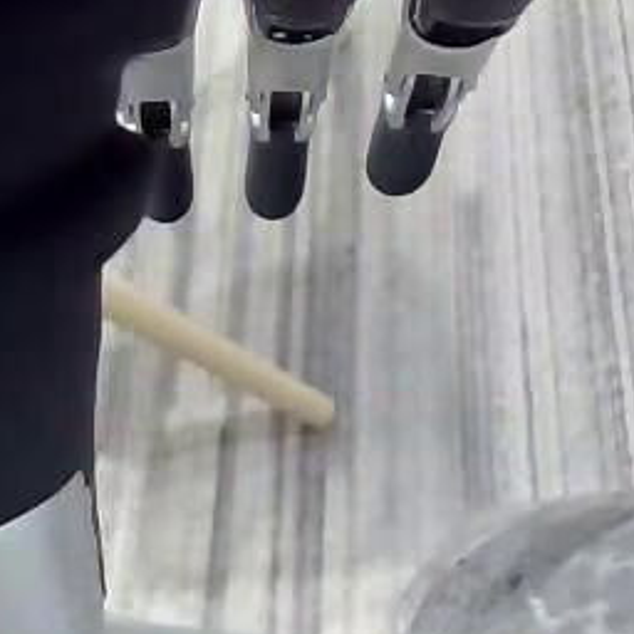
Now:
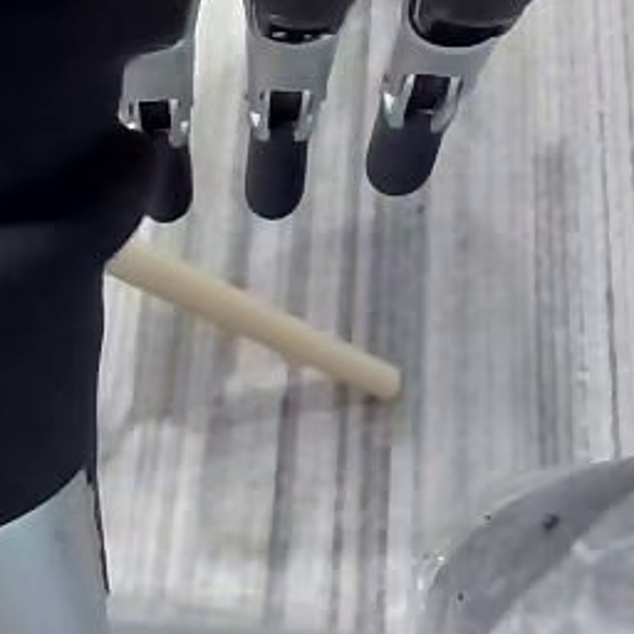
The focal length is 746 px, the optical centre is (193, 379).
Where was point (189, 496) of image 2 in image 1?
[128, 529]
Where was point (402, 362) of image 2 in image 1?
[335, 393]
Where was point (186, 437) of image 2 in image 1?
[126, 470]
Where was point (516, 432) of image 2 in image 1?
[442, 456]
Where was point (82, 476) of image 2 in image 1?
on the gripper
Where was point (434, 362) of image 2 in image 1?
[366, 392]
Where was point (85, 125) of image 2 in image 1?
on the gripper
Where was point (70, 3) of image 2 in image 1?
on the gripper
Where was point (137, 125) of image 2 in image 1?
on the gripper
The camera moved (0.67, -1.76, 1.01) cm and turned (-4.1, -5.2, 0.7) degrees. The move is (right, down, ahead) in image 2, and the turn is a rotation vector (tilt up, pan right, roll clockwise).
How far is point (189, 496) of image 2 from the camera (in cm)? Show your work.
Match in image 1: (128, 529)
Lens distortion: small
With the camera's turn undone = (128, 529) rotated by (4.1, 5.2, -0.7) degrees = (198, 474)
Shift in y = 474 − 496 = -22 px
Pixels from centre = 474 − 379 = 95 px
Depth = (focal length × move down − pixels from centre × move ahead) / shift = (746 × (-1.76) − 95 × 1.01) / (-22) = (-1312.96 − 95.95) / (-22) = -1408.91 / (-22) = 64.0 cm
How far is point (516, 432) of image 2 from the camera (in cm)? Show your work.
Match in image 1: (442, 456)
Lens distortion: small
With the camera's turn undone = (442, 456) rotated by (4.1, 5.2, -0.7) degrees = (519, 401)
Shift in y = 401 − 432 = -31 px
Pixels from centre = 401 − 379 = 22 px
Depth = (focal length × move down − pixels from centre × move ahead) / shift = (746 × (-1.76) − 22 × 1.01) / (-31) = (-1312.96 − 22.22) / (-31) = -1335.18 / (-31) = 43.1 cm
